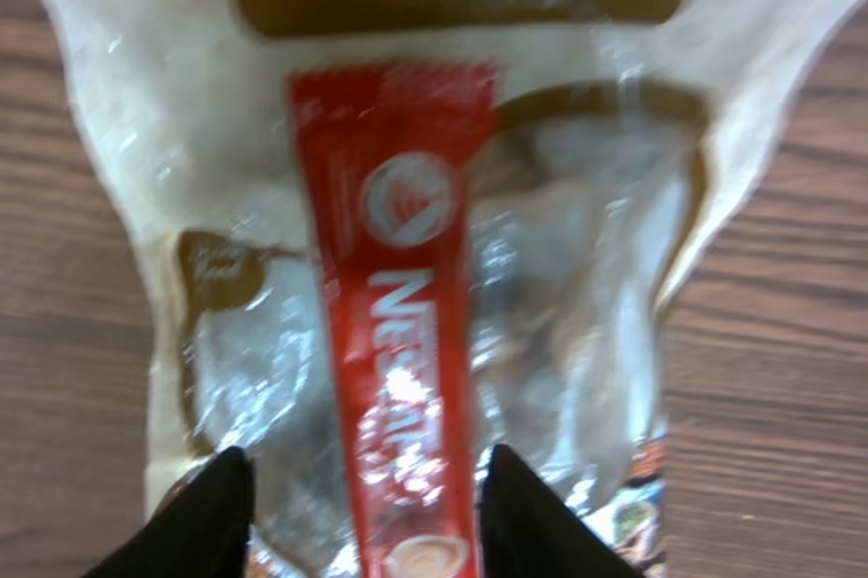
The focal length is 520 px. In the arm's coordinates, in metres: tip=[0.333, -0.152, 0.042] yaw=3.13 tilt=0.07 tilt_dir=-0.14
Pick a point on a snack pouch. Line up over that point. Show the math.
Snack pouch: at (616, 98)
Spot straight below the gripper: (359, 420)
Error right in the image ≈ 0.050 m
Error up in the image ≈ 0.062 m
Image right, in the arm's axes = (cos(yaw), sin(yaw)) = (cos(3.13), sin(3.13)) = (-1.000, 0.012)
Image up, in the arm's axes = (-sin(yaw), cos(yaw)) = (-0.012, -1.000)
Move = error right · image right + error up · image up = 0.050 · (-1.000, 0.012) + 0.062 · (-0.012, -1.000) = (-0.051, -0.061) m
Goal = tip + move = (0.333, -0.152) + (-0.051, -0.061) = (0.282, -0.213) m
Distance to move = √((-0.051)² + (-0.061)²) = 0.080 m
Already lined up (within 0.02 m)? 0.080 ≥ 0.02, so no
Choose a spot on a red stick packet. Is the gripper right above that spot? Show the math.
Red stick packet: at (397, 272)
Spot straight below the gripper: (359, 420)
Error right in the image ≈ 0.007 m
Error up in the image ≈ 0.030 m
Image right, in the arm's axes = (cos(yaw), sin(yaw)) = (cos(3.13), sin(3.13)) = (-1.000, 0.012)
Image up, in the arm's axes = (-sin(yaw), cos(yaw)) = (-0.012, -1.000)
Move = error right · image right + error up · image up = 0.007 · (-1.000, 0.012) + 0.030 · (-0.012, -1.000) = (-0.007, -0.030) m
Goal = tip + move = (0.333, -0.152) + (-0.007, -0.030) = (0.326, -0.182) m
Distance to move = √((-0.007)² + (-0.030)²) = 0.031 m
Lined up (within 0.02 m)? 0.031 ≥ 0.02, so no
